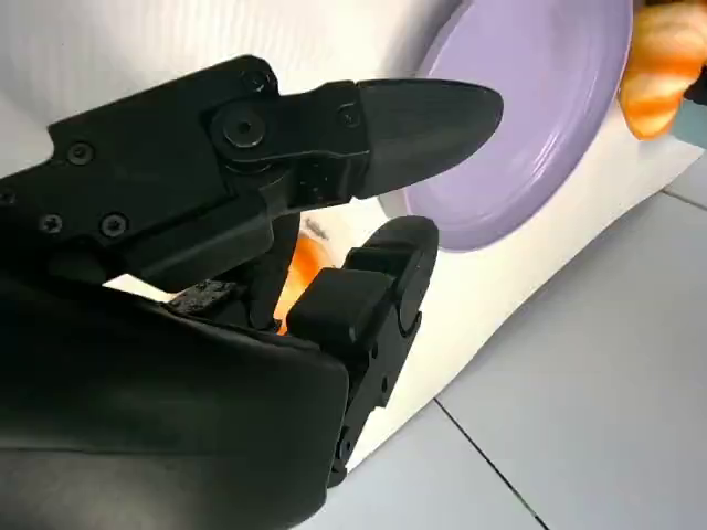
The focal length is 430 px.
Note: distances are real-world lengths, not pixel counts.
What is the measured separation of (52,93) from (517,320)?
1.817 feet

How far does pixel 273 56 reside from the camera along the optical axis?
0.642ft

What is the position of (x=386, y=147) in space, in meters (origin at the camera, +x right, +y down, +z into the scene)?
(0.007, -0.023, 0.087)

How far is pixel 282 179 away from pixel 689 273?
632mm

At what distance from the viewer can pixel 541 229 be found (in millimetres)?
456

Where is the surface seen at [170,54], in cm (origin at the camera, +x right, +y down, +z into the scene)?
(-7.5, -8.5, 17.4)

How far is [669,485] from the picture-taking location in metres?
0.433

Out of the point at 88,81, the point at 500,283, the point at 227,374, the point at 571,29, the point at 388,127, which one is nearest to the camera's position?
the point at 227,374

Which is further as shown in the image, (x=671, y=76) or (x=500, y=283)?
(x=500, y=283)

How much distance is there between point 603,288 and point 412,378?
0.288 metres

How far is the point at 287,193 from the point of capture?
85 millimetres

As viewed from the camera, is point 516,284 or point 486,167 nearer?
point 486,167

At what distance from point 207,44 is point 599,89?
28.6 cm

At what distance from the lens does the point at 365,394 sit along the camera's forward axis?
0.104 m

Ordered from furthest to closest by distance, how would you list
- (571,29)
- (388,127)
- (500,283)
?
(500,283) > (571,29) > (388,127)

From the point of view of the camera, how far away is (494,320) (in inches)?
20.73

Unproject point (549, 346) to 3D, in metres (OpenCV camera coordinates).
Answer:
(0.250, 0.107, 0.547)

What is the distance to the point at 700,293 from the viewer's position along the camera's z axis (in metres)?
0.519

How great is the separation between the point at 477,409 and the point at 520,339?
0.354ft

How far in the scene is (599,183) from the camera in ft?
1.551

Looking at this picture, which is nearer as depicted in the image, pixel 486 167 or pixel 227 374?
pixel 227 374

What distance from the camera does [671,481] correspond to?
43.5 centimetres
